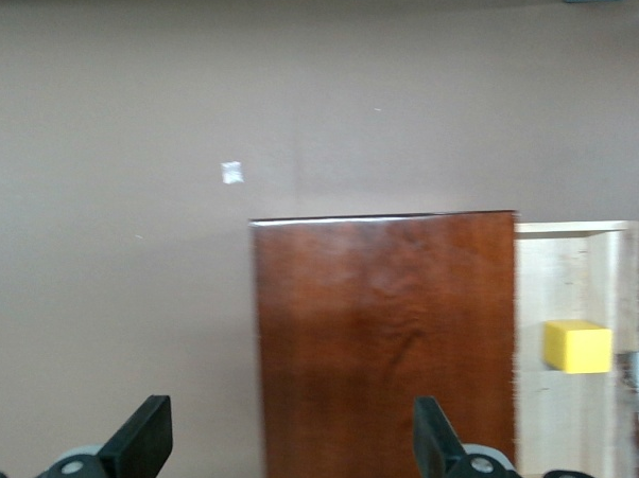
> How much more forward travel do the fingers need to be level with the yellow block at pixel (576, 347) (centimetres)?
27.7
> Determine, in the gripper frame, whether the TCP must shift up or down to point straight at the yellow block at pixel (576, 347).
down
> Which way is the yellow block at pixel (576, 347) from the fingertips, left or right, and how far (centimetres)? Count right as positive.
29.1
